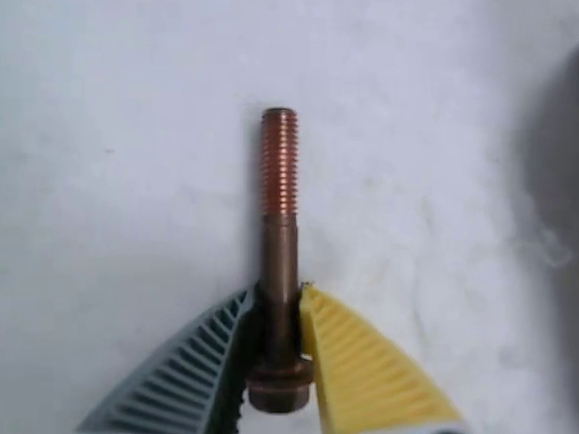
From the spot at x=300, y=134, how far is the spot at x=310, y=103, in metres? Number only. 0.009
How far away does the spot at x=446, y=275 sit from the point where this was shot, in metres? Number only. 0.132
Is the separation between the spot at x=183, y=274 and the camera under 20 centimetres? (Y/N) Y.
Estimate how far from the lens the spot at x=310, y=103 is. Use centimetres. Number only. 12.6
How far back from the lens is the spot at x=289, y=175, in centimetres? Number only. 11.9
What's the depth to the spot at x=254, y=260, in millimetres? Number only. 129
